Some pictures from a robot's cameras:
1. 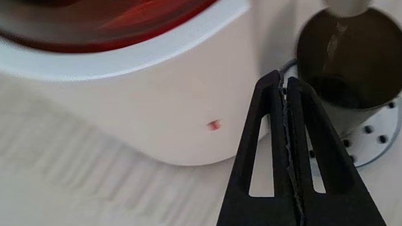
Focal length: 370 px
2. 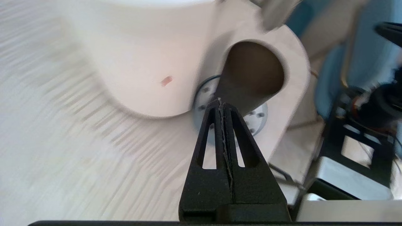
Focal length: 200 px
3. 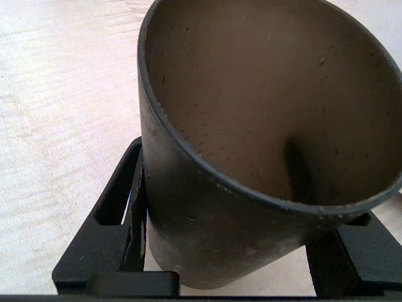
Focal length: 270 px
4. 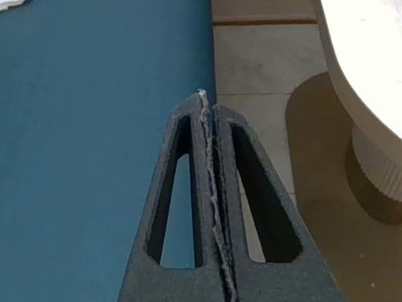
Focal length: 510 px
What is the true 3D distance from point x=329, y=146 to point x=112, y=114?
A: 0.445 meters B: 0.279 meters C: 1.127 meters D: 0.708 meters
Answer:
D
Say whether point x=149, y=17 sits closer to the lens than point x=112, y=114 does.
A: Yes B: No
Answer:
B
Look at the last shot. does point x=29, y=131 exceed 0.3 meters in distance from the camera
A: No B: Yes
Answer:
B
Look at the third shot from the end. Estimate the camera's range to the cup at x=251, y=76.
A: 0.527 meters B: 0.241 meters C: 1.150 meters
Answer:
B
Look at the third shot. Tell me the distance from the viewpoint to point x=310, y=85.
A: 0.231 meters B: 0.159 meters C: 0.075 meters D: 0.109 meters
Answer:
D
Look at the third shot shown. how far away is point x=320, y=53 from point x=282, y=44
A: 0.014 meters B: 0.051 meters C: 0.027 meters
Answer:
A
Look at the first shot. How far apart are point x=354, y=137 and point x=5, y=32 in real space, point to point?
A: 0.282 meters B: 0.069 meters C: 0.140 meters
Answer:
A
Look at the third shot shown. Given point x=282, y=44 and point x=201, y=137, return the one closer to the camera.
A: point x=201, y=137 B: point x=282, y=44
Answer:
B
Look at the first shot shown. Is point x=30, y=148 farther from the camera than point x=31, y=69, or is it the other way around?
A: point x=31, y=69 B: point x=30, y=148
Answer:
B
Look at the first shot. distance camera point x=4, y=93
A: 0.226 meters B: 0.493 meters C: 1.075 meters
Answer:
B
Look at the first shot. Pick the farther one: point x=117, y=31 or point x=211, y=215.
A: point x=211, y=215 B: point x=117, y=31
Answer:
A
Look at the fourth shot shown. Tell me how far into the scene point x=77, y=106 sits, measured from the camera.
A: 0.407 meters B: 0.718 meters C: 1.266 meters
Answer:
B
